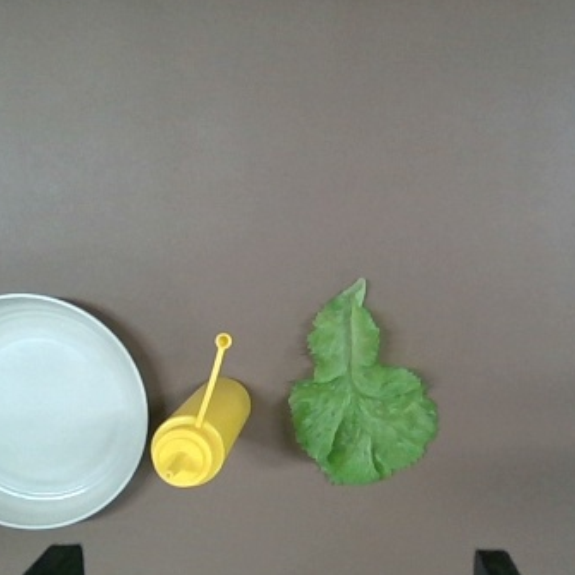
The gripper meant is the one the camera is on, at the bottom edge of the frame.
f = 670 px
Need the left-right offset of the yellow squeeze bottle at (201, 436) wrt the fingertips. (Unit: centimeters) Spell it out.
Left seven centimetres.

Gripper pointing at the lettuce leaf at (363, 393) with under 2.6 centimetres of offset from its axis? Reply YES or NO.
NO.

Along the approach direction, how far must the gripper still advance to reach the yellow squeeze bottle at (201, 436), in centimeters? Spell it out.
Twenty-five centimetres.

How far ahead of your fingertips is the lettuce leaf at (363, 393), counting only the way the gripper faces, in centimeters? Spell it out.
Thirty-eight centimetres.

